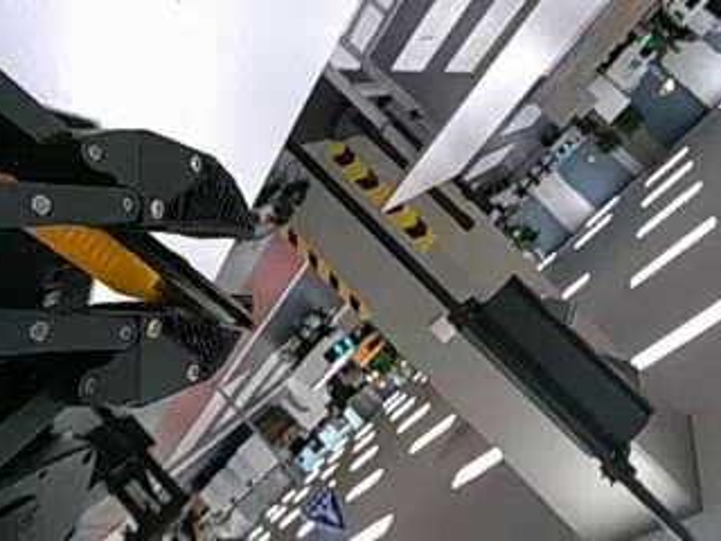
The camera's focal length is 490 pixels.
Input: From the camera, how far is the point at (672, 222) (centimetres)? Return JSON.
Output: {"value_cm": 694.0}
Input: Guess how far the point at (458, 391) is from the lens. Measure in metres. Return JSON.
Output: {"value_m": 2.817}
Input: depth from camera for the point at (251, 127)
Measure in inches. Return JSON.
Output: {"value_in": 22.5}
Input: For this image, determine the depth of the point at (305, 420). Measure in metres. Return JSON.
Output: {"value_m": 9.794}
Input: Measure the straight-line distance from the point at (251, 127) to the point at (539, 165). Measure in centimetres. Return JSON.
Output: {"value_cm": 1260.3}
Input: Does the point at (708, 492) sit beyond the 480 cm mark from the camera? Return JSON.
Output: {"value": false}
